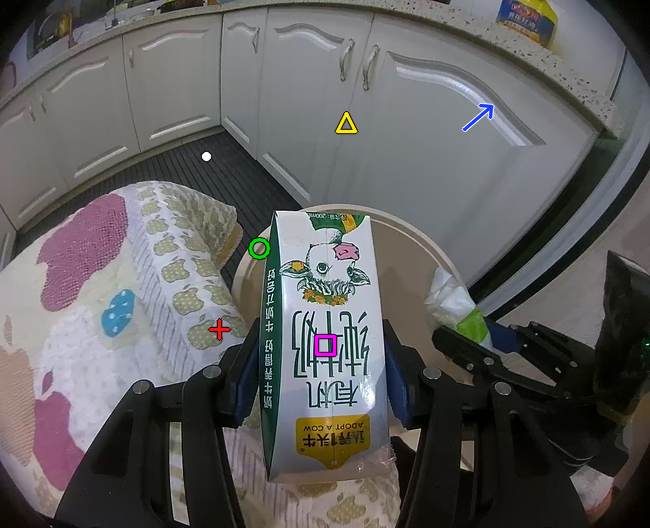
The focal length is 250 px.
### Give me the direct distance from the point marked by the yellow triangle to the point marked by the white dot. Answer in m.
0.819

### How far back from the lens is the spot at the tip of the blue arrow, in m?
0.255

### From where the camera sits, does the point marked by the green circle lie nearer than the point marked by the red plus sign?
no

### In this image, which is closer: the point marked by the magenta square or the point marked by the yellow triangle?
point marked by the magenta square

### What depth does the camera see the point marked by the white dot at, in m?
1.026

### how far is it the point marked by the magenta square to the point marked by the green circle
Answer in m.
0.186

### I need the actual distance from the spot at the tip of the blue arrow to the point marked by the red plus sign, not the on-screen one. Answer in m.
0.439

